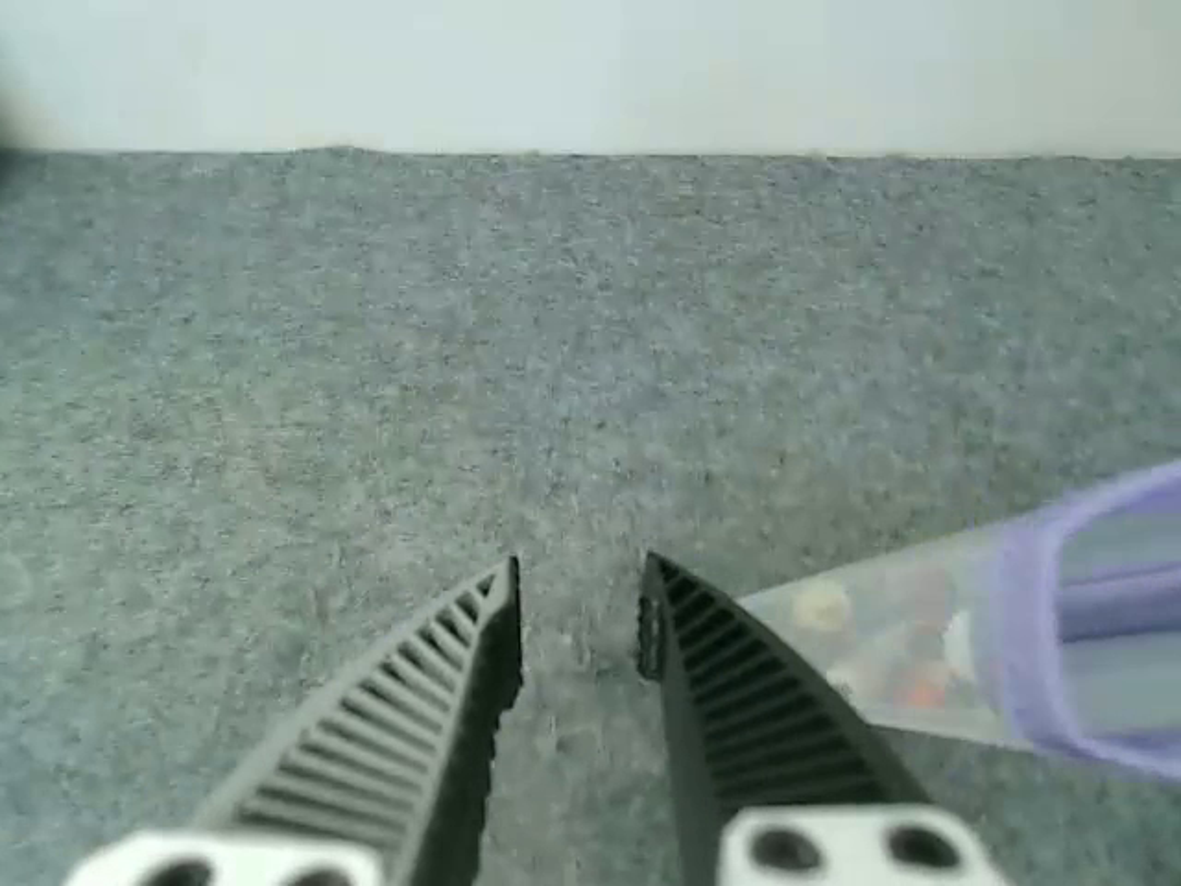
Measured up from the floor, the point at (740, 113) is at 2.5 cm.
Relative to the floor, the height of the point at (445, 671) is 19.7 cm.
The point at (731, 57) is 5.7 cm above the floor.
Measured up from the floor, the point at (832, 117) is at 2.2 cm.
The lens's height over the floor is 30.1 cm.
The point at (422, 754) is 20.6 cm above the floor.
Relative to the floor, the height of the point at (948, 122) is 2.0 cm.
